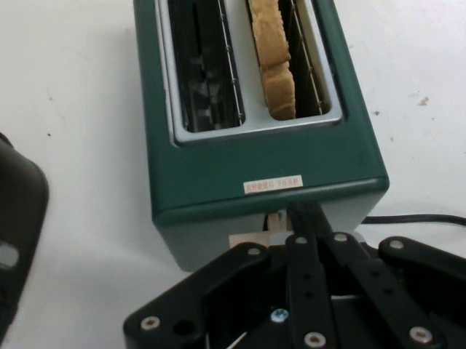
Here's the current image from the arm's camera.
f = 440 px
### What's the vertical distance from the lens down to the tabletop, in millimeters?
Around 362 mm

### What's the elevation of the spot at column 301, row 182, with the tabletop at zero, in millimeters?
Around 156 mm

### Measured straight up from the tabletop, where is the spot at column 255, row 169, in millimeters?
Around 156 mm

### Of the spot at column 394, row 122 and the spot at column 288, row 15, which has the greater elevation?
The spot at column 288, row 15

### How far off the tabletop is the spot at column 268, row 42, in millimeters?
Around 191 mm

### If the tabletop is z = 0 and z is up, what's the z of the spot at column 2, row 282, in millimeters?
Around 31 mm

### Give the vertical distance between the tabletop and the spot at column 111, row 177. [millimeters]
Around 0 mm

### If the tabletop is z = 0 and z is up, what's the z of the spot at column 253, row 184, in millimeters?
Around 156 mm

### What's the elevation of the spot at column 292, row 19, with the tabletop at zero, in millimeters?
Around 135 mm

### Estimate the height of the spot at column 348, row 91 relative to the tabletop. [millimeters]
Around 153 mm

